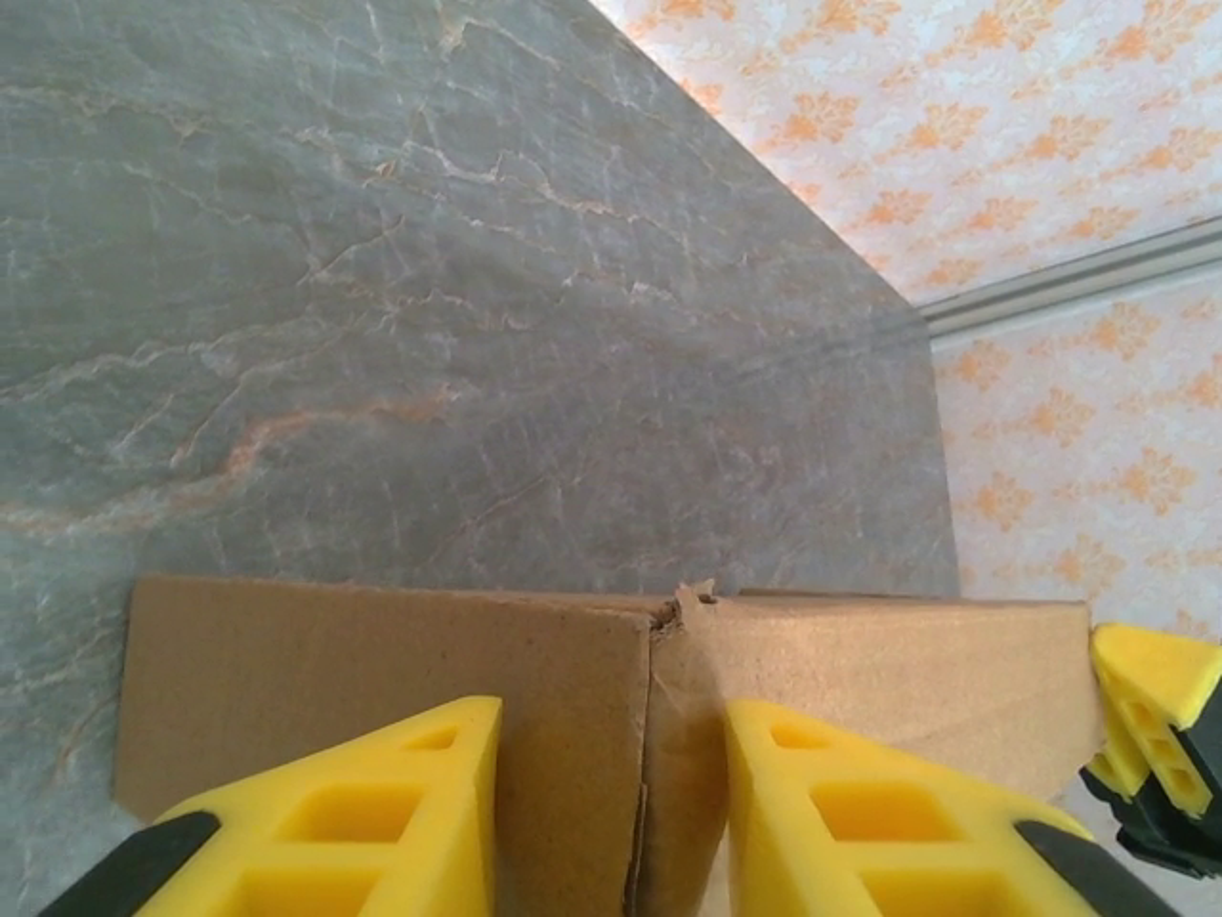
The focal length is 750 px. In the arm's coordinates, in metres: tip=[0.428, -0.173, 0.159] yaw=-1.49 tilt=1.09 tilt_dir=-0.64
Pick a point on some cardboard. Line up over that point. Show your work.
Cardboard: at (249, 677)
Where the gripper would land: (611, 738)
Gap right in the image ~ -0.008 m
Gap up in the image ~ 0.008 m
Image right, in the arm's axes = (cos(yaw), sin(yaw)) = (cos(-1.49), sin(-1.49)) = (0.081, -0.997)
Image up, in the arm's axes = (-sin(yaw), cos(yaw)) = (0.997, 0.081)
Move = gap right * image right + gap up * image up = -0.008 * (0.081, -0.997) + 0.008 * (0.997, 0.081) = (0.007, 0.009) m
Goal = tip + move = (0.428, -0.173) + (0.007, 0.009) = (0.435, -0.164) m
Length of the move = sqrt(0.007**2 + 0.009**2) = 0.011 m
Lined up before moving (within 0.02 m)? 0.011 < 0.02, so yes
